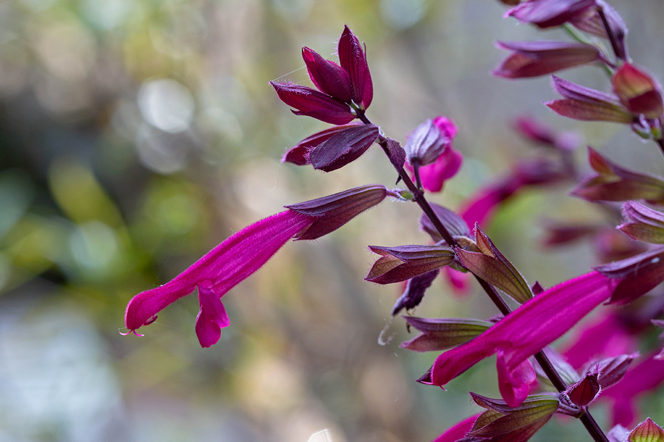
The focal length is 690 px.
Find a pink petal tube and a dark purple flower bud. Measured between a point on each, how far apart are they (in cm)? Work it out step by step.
Pink petal tube: pixel (219, 273), depth ≈ 9.2 cm
Dark purple flower bud: pixel (544, 58), depth ≈ 10.4 cm
Difference across the image ≈ 5.6 cm
Depth difference = 10.4 - 9.2 = 1.2 cm
Total distance = sqrt(difference across the image^2 + depth difference^2) = sqrt(5.6^2 + 1.2^2) = 5.7 cm
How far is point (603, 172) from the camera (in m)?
0.11
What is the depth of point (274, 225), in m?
0.09
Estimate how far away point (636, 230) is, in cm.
8.8
